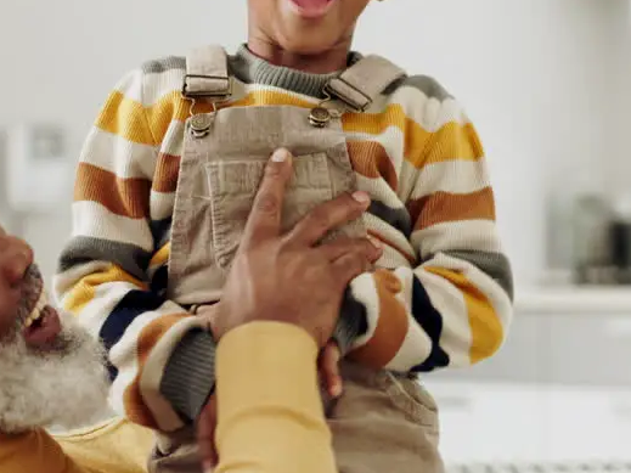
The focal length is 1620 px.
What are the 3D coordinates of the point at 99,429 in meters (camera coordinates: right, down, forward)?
(-0.17, 0.15, 1.28)

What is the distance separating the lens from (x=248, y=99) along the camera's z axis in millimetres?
1112

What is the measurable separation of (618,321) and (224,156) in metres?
3.19

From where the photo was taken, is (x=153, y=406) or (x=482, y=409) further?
(x=482, y=409)

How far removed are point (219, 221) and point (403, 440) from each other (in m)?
0.19

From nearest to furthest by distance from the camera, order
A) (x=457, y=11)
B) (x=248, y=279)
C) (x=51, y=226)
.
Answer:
1. (x=248, y=279)
2. (x=51, y=226)
3. (x=457, y=11)

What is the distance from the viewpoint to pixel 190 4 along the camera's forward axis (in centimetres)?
406

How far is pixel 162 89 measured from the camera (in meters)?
1.11

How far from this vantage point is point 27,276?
3.43 ft

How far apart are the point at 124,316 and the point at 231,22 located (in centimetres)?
318

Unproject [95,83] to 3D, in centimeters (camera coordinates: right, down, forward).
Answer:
(-52, -36, 385)

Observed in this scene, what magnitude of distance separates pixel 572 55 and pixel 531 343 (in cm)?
116

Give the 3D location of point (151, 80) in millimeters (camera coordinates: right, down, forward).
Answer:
(-113, -107, 1119)

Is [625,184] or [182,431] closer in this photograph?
[182,431]

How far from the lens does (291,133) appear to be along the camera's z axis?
1.07 metres

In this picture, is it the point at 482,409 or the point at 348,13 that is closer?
the point at 348,13

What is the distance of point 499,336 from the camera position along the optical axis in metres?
1.11

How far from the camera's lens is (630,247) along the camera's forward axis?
485cm

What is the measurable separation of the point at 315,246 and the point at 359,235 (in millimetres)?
63

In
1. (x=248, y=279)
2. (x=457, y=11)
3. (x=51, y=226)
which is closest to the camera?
(x=248, y=279)

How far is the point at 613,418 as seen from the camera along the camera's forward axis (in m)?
4.12

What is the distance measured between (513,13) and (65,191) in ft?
5.59

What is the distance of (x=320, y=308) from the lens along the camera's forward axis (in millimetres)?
987
